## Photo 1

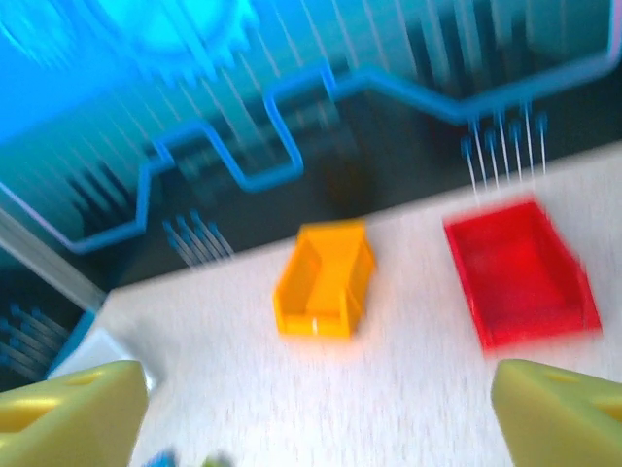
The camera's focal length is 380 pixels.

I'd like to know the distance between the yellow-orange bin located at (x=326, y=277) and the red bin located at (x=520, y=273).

About 29 centimeters.

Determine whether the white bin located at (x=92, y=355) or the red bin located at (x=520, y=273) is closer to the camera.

The red bin.

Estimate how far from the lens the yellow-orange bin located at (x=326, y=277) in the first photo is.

About 65 centimeters.

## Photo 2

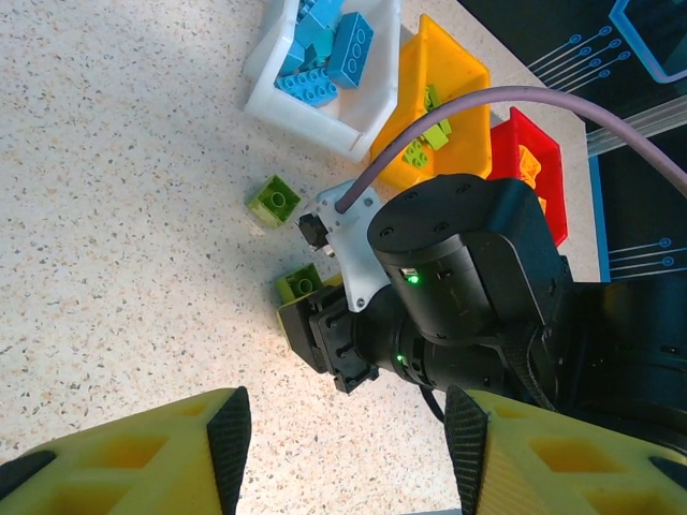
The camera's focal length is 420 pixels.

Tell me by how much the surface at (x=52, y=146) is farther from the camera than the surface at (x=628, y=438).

About 21 centimeters.

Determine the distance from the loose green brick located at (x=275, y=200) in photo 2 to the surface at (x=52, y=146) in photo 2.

About 16 centimeters.

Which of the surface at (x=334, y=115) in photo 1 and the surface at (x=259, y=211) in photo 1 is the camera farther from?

The surface at (x=259, y=211) in photo 1.

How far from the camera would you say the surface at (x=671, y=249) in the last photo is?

About 76 centimeters.

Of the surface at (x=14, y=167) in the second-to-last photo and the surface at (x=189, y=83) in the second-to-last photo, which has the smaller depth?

The surface at (x=189, y=83) in the second-to-last photo.

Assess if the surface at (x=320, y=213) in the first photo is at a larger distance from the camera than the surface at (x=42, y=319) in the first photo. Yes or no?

No.

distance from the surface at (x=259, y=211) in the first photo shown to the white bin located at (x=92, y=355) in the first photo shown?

About 41 centimeters.

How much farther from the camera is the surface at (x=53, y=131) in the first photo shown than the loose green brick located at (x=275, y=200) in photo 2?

32 centimeters.

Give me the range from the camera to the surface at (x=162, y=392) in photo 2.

About 29 centimeters.

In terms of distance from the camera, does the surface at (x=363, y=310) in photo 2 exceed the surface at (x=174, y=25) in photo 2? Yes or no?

No.

